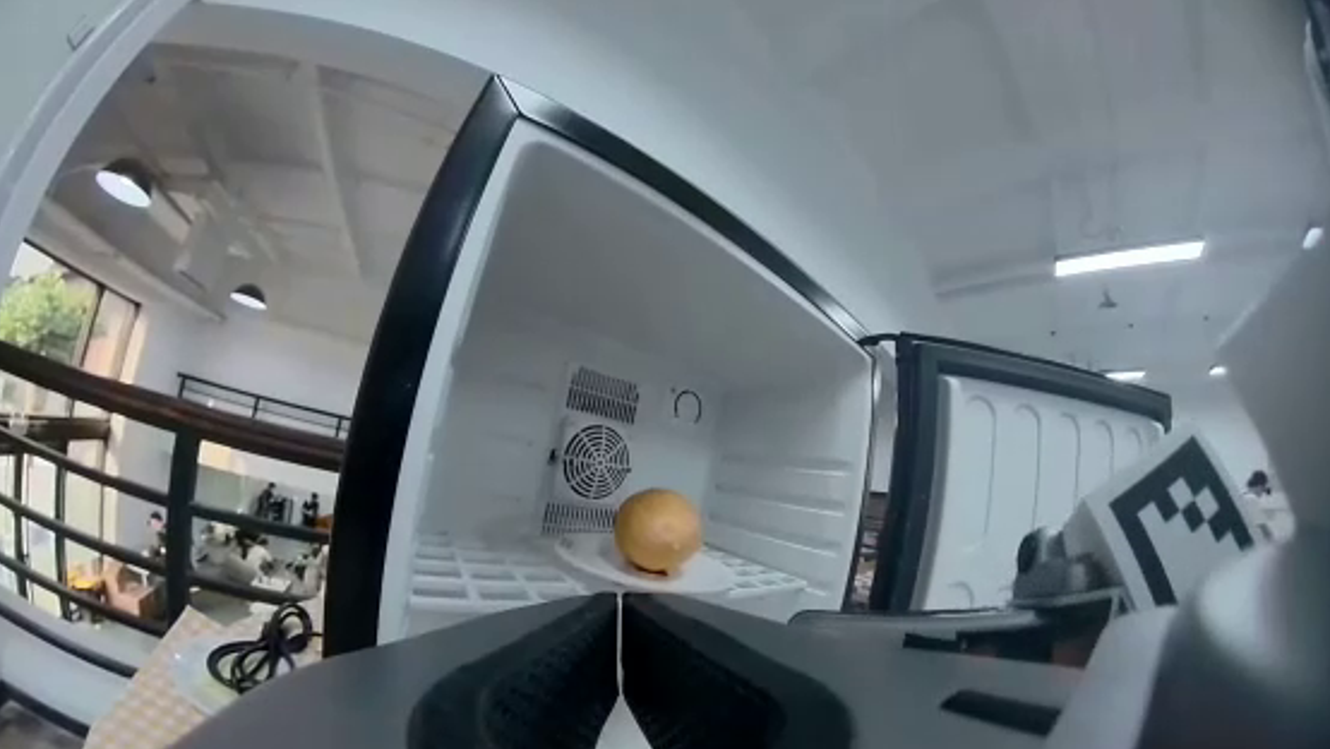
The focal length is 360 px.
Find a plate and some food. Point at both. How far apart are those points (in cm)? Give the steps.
Plate: pixel (601, 565), depth ≈ 26.3 cm
Food: pixel (658, 522), depth ≈ 26.6 cm
Gap in the image plane ≈ 5.5 cm
Depth gap = 26.6 - 26.3 = 0.3 cm
Total distance = √(gap in the image plane² + depth gap²) = √(5.5² + 0.3²) = 5.5 cm
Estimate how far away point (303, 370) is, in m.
3.430
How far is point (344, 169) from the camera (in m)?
2.525
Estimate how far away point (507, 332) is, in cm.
34.3
